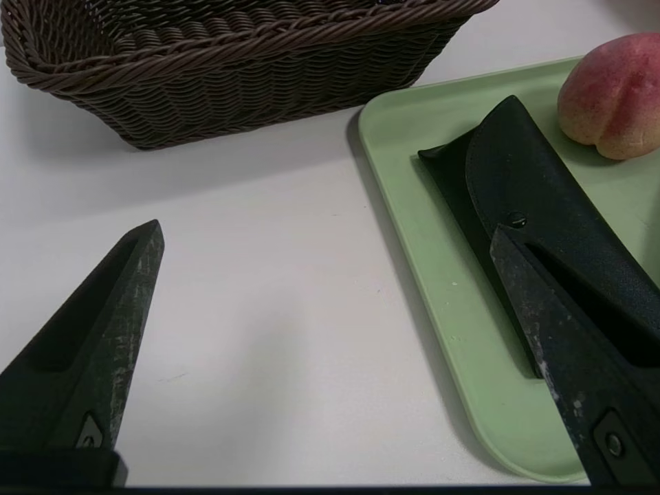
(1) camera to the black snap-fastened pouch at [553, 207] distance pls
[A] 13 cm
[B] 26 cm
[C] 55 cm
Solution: [B] 26 cm
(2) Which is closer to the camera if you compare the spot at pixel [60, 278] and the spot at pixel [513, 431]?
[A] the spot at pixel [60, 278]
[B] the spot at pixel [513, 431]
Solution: [B] the spot at pixel [513, 431]
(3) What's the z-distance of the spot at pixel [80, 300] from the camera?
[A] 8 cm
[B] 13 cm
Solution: [A] 8 cm
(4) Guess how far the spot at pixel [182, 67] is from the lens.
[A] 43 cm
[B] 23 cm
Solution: [B] 23 cm
